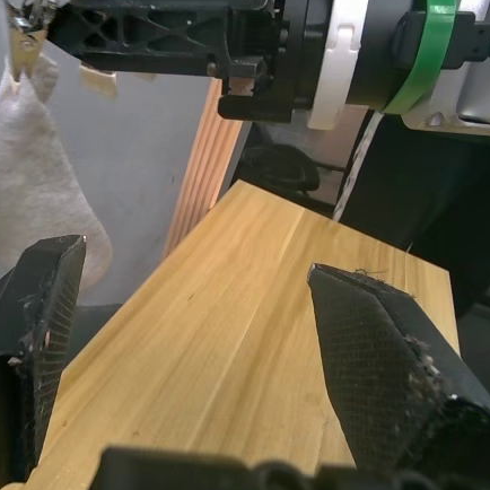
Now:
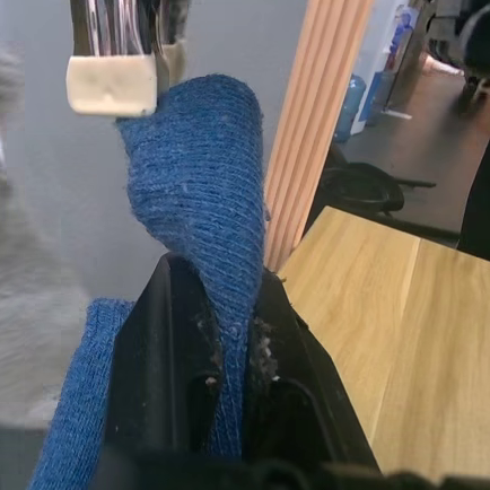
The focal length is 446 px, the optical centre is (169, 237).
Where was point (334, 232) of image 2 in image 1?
[241, 199]
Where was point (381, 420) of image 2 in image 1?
[252, 322]
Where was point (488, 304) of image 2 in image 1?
[340, 256]
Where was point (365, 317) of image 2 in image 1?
[253, 260]
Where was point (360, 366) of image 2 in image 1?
[245, 291]
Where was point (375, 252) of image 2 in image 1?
[269, 216]
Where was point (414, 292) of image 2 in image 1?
[292, 246]
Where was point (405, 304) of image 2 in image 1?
[284, 253]
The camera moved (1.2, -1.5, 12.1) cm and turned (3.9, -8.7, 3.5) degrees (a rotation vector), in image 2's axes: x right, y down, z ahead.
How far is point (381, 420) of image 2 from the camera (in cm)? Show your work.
Same point in image 1: (252, 322)
Lens distortion: small
Corrected for the turn = (252, 322) rotated by (-3.9, 8.7, -3.5) degrees = (333, 351)
Parallax in y = 351 − 420 = -69 px
Pixels from centre = 351 − 237 = 114 px
Depth = (focal length × move down − pixels from centre × move ahead) ÷ parallax = (446 × (-1.5) − 114 × 12.1) ÷ (-69) = (-669 − 1379.4) ÷ (-69) = -2048.4 ÷ (-69) = 29.7 cm
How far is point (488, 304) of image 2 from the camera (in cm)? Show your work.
Same point in image 1: (340, 256)
Lens distortion: too large to triangulate
Depth ≈ 39.8 cm
